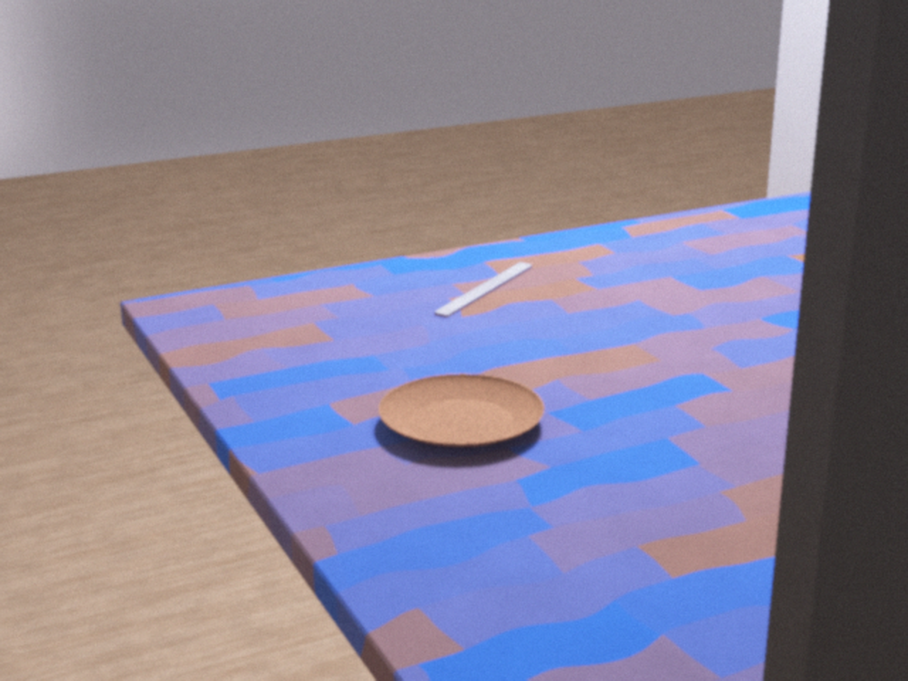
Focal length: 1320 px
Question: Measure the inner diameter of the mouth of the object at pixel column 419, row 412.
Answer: Approximately 144 mm.

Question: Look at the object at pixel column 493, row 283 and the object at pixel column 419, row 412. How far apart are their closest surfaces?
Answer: Approximately 189 mm.

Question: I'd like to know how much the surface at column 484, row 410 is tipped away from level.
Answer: Approximately 0 degrees.

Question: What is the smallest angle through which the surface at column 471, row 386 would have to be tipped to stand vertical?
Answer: Approximately 62 degrees.

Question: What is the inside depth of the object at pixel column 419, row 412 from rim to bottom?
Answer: Approximately 14 mm.

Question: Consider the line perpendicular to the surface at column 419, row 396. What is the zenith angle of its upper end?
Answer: Approximately 25 degrees.

